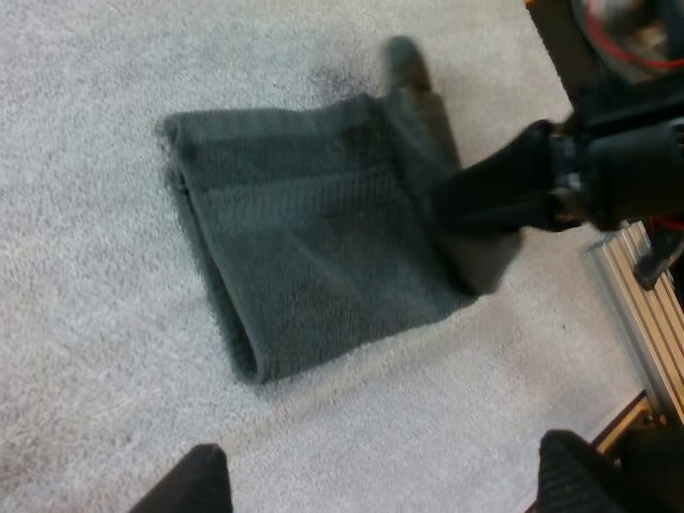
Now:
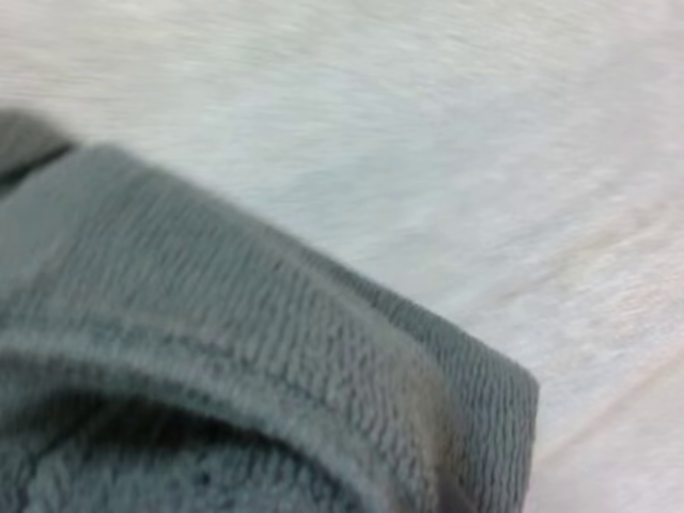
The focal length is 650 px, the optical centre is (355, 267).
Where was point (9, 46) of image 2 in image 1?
out of view
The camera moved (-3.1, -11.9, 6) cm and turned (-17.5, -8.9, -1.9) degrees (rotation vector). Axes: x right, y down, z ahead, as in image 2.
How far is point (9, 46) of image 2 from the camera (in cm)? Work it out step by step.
Same point in image 1: out of view, so can't triangulate
Depth by eye ≈ 16.9 cm
